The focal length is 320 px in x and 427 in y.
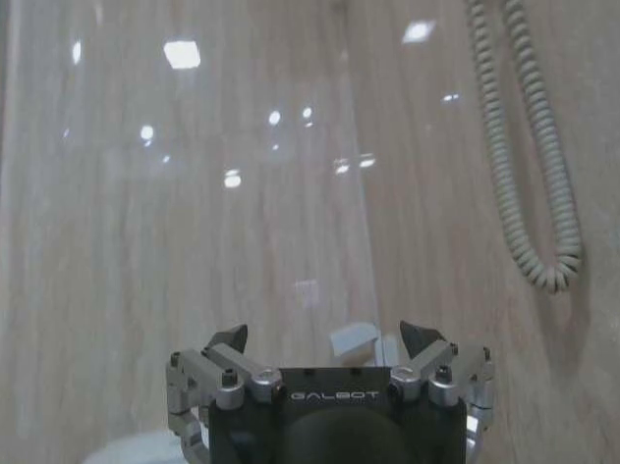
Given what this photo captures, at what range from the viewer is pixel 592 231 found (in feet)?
0.816

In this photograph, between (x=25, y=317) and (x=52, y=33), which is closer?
(x=25, y=317)

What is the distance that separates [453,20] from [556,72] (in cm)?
19.9

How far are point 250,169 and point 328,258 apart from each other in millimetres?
311

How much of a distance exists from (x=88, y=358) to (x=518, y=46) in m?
0.974

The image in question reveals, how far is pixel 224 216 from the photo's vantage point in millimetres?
930

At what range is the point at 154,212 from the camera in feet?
2.963

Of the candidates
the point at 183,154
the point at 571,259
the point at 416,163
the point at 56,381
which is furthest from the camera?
the point at 183,154

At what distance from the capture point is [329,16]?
1.081 m

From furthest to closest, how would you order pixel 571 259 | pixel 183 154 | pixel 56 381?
pixel 183 154, pixel 56 381, pixel 571 259

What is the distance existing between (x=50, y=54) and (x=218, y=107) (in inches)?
20.59

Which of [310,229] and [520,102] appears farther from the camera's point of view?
[310,229]

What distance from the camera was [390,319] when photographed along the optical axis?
799 mm

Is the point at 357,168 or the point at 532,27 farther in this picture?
the point at 357,168

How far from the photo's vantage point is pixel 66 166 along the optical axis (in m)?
0.899

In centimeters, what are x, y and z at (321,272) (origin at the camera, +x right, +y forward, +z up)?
(3.2, 92.8, -8.8)

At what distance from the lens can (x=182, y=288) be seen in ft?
2.851

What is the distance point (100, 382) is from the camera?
2.596ft

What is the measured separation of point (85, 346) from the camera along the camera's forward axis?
2.637 feet

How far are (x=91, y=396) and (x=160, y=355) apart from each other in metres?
0.170

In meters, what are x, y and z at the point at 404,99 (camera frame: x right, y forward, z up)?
(0.182, 0.622, 0.193)

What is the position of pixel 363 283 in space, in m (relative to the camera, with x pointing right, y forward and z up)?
(0.152, 0.931, -0.112)

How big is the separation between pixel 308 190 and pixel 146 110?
0.521m
